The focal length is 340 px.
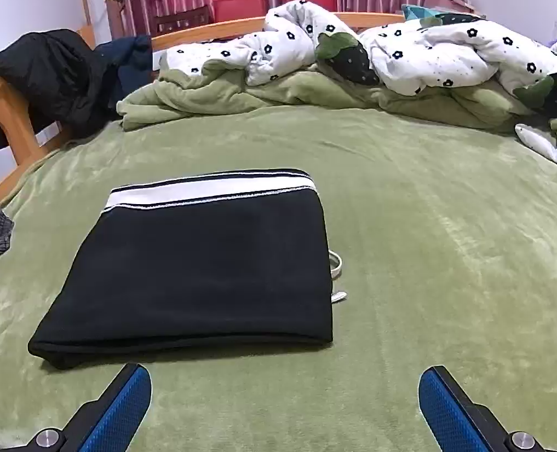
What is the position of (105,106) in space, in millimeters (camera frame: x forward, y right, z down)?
(1020, -594, -433)

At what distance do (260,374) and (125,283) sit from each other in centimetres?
17.5

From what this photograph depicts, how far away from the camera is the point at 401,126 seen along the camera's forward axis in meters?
0.738

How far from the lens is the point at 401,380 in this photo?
0.257m

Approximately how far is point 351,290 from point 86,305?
0.286 meters

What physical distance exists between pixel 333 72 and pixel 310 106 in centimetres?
11.7

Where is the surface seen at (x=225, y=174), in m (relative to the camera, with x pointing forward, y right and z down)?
(0.458, -0.072, -0.071)

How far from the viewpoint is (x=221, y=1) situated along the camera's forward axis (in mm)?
2002

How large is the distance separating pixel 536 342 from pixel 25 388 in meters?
0.555

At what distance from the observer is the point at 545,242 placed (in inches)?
14.73

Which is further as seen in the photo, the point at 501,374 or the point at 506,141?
the point at 506,141

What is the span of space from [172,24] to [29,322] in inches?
96.88

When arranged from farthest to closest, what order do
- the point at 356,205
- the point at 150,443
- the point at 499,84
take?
the point at 499,84
the point at 356,205
the point at 150,443

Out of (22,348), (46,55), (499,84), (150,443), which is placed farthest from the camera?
(46,55)

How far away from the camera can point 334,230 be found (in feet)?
1.433

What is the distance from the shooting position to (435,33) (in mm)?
677

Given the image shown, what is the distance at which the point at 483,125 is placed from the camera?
0.720m

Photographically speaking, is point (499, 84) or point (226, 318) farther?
point (499, 84)

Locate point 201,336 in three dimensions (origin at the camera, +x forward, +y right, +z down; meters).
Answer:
(0.286, -0.069, 0.097)

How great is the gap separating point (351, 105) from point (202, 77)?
0.414m

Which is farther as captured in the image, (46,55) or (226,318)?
(46,55)

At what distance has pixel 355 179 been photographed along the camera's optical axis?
0.542 meters

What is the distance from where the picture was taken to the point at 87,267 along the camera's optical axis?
0.365 metres
